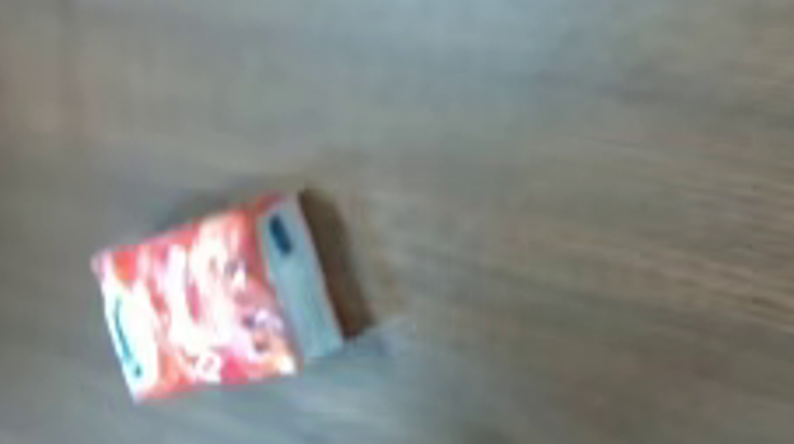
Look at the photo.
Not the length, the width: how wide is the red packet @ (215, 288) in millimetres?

50 millimetres

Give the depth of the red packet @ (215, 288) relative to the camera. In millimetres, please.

335 millimetres

